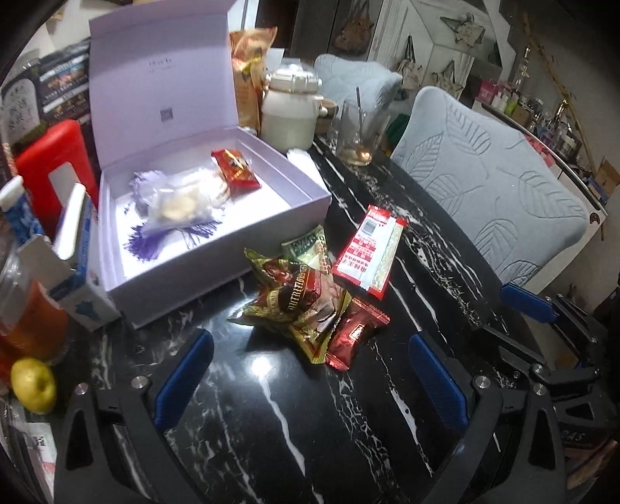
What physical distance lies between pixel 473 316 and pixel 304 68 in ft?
1.43

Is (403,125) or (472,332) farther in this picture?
(403,125)

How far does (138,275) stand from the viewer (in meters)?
0.14

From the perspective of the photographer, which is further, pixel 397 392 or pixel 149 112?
pixel 149 112

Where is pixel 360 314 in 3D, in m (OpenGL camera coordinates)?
(0.046, -0.046, -0.204)

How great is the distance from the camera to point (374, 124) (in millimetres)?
339

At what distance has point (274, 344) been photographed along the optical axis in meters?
0.19

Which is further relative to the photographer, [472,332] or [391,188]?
[391,188]

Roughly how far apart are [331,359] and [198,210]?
0.20m

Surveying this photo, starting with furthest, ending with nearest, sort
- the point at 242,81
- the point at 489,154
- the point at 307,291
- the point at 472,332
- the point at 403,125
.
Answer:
the point at 403,125 → the point at 489,154 → the point at 242,81 → the point at 472,332 → the point at 307,291

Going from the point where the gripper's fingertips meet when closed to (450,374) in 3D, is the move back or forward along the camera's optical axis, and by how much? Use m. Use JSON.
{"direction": "back", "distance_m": 0.060}

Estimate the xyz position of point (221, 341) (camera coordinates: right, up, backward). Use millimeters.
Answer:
(-72, -65, -180)

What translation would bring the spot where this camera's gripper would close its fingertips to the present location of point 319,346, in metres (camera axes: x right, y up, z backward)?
(0.008, -0.025, -0.032)

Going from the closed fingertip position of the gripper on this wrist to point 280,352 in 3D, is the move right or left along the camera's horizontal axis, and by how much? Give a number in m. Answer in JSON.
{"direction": "left", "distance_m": 0.023}

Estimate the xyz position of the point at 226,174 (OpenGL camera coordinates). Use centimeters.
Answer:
(-10.4, 11.1, -27.4)

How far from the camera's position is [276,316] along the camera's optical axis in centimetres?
15.6

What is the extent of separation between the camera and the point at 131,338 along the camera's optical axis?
160mm

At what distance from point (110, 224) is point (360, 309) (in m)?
0.28

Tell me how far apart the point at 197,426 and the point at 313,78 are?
0.45 metres

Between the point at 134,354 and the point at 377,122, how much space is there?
44.8 cm

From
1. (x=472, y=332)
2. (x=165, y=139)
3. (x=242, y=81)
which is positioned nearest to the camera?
(x=472, y=332)

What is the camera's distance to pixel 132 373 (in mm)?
141

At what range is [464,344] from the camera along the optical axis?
209 mm

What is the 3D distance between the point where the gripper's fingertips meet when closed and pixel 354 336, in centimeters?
7.4

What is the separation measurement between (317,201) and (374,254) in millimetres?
86

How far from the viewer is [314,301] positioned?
0.536 feet

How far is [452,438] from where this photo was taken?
0.471 feet
